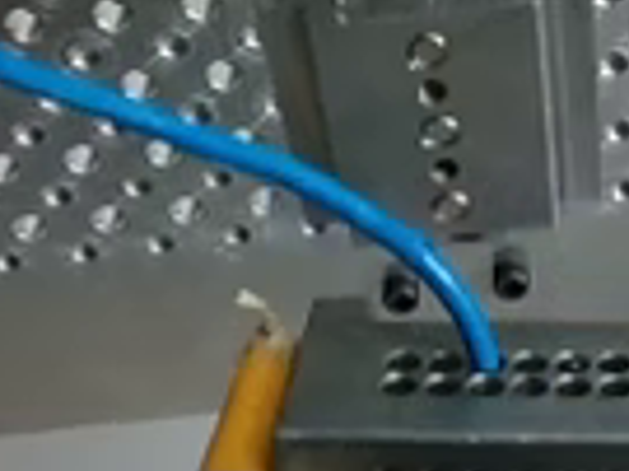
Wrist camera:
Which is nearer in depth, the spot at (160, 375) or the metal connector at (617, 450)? metal connector at (617, 450)
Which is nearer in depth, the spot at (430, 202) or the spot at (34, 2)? spot at (430, 202)
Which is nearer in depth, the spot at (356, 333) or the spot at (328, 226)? spot at (356, 333)
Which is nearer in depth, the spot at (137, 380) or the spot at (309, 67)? spot at (309, 67)
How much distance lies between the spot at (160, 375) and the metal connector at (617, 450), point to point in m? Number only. 0.300
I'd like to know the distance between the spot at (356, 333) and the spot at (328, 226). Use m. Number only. 0.234
